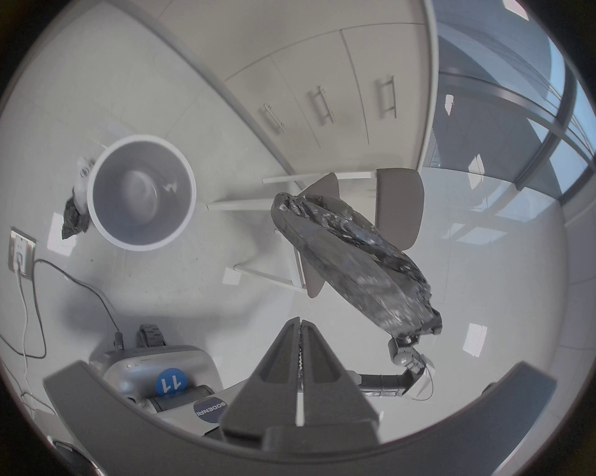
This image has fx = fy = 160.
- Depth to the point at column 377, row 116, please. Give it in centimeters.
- about 43.5 cm
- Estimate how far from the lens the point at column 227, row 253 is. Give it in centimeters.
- about 72.2 cm
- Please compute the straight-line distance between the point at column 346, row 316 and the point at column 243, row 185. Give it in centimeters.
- about 115.1 cm
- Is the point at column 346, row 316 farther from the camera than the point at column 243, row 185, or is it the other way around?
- the point at column 346, row 316
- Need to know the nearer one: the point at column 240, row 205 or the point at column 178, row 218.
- the point at column 178, row 218
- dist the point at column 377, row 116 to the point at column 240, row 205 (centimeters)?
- about 56.4 cm
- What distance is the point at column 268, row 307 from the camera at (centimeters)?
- about 109.2 cm
